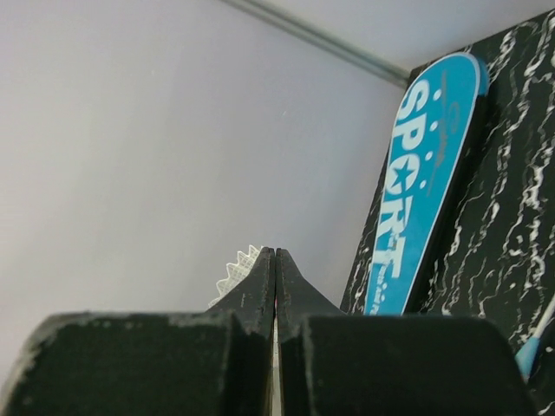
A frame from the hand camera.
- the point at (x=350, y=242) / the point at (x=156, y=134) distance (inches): 21.4
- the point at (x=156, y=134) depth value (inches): 28.7
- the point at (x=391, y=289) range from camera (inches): 26.7
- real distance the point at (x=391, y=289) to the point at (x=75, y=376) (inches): 27.8
